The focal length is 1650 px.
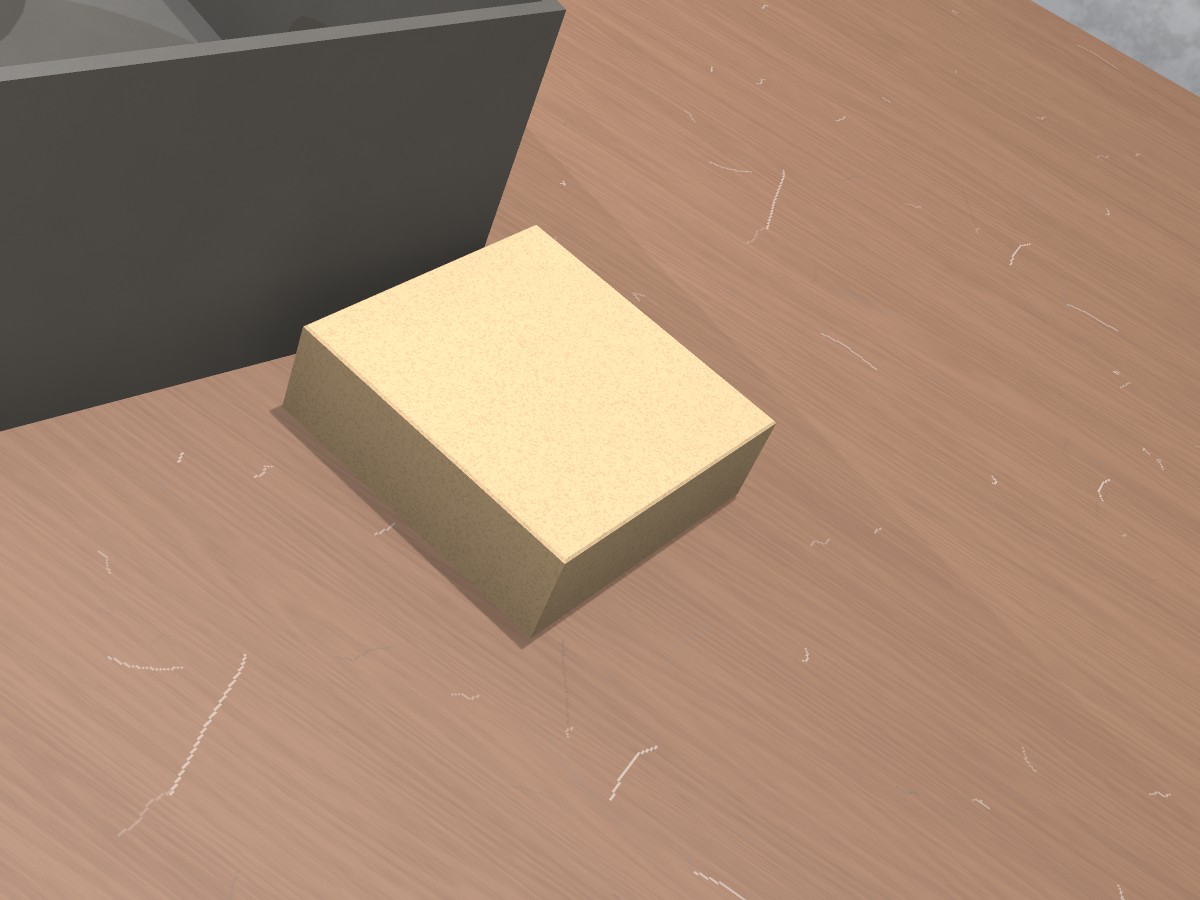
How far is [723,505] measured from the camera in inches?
21.25

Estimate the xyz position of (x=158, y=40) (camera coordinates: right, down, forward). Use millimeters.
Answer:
(-165, -153, 616)

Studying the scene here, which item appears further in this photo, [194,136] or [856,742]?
[856,742]

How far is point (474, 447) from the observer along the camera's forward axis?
47.0cm

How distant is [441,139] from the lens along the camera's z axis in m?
0.495

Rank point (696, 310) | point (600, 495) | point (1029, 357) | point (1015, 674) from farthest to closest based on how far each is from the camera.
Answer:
point (1029, 357) > point (696, 310) > point (1015, 674) > point (600, 495)

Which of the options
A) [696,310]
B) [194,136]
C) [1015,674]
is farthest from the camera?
[696,310]

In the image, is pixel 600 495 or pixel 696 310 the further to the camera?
pixel 696 310

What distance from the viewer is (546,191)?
0.633 metres

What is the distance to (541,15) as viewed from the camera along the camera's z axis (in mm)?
483

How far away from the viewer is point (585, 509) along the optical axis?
18.38 inches

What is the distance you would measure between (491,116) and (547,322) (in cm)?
6.6

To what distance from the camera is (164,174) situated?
434 mm

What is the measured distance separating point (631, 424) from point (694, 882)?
139 mm

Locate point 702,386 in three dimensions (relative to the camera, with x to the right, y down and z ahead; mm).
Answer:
(32, -20, 522)

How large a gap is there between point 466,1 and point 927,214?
0.272 metres

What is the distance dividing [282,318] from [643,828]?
0.628 feet

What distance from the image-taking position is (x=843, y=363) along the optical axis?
0.616 m

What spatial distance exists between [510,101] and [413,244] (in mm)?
56

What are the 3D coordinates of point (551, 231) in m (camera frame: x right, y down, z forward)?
(-0.018, -0.081, 0.615)

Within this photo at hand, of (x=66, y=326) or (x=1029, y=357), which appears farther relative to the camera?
(x=1029, y=357)

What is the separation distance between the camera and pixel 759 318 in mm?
619

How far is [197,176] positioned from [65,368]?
69 mm
